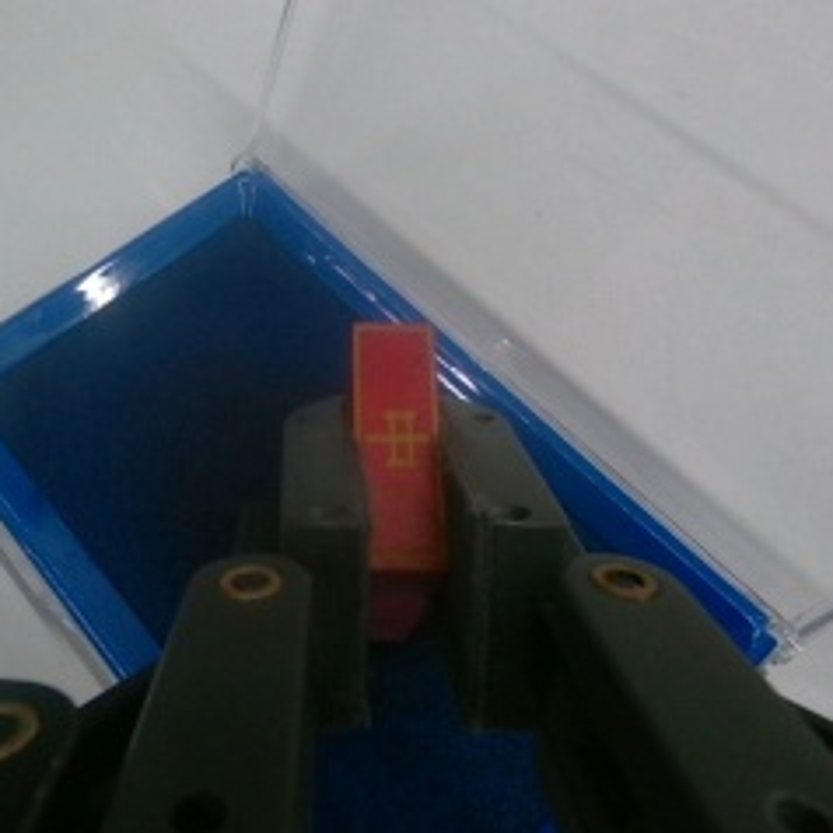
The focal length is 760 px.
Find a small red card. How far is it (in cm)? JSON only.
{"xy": [397, 449], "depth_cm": 9.4}
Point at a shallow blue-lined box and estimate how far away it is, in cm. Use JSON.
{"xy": [106, 421], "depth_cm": 13.5}
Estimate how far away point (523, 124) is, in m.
0.193
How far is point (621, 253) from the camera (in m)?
0.174
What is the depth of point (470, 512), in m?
0.078
